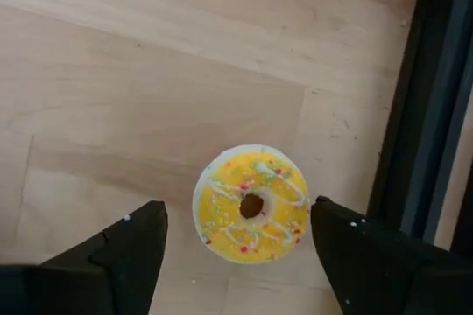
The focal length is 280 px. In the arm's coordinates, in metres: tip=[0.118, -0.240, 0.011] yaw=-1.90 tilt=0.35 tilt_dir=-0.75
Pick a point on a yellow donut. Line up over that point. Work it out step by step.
Yellow donut: at (250, 196)
Where the gripper would land: (239, 207)
Error right in the image ≈ 0.007 m
Error up in the image ≈ 0.002 m
Image right, in the arm's axes = (cos(yaw), sin(yaw)) = (cos(-1.90), sin(-1.90)) = (-0.323, -0.946)
Image up, in the arm's axes = (-sin(yaw), cos(yaw)) = (0.946, -0.323)
Move = error right × image right + error up × image up = 0.007 × (-0.323, -0.946) + 0.002 × (0.946, -0.323) = (0.000, -0.007) m
Goal = tip + move = (0.118, -0.240) + (0.000, -0.007) = (0.118, -0.247) m
Length of the move = √(0.000² + (-0.007)²) = 0.007 m
Lined up to begin with (within 0.02 m)? 0.007 < 0.02, so yes
